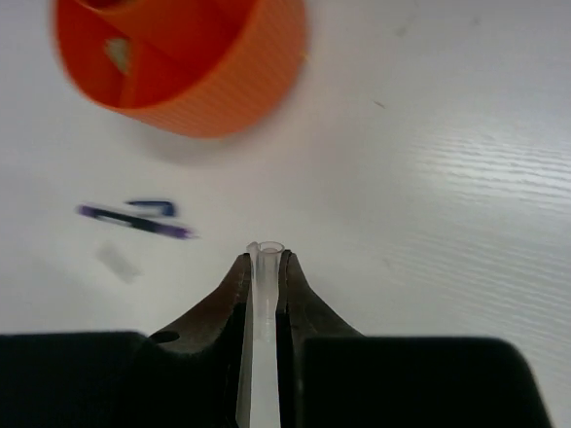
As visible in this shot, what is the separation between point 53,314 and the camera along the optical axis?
0.347 meters

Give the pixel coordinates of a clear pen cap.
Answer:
(270, 252)

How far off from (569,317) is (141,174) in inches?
12.36

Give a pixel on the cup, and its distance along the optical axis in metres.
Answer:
[213, 84], 0.205 metres

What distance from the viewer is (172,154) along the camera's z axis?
311 mm

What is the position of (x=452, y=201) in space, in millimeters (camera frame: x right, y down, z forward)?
(104, -8, 240)

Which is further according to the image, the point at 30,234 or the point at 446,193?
the point at 30,234

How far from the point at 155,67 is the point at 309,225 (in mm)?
143

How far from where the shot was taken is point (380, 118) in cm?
25.7

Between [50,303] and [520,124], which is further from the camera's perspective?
[50,303]

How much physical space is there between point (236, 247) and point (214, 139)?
0.086 m

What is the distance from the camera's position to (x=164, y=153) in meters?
0.313

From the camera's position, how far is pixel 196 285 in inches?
11.75

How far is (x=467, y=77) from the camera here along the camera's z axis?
0.786 ft

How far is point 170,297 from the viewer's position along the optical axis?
0.306 meters

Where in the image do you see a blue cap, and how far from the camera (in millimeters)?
[151, 207], 314 millimeters

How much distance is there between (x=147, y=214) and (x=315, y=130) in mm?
154

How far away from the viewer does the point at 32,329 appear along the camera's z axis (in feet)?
1.167

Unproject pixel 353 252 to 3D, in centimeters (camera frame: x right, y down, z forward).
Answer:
(4.6, 2.6, 25.9)

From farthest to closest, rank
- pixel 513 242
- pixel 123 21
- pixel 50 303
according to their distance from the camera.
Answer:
pixel 50 303 > pixel 513 242 > pixel 123 21
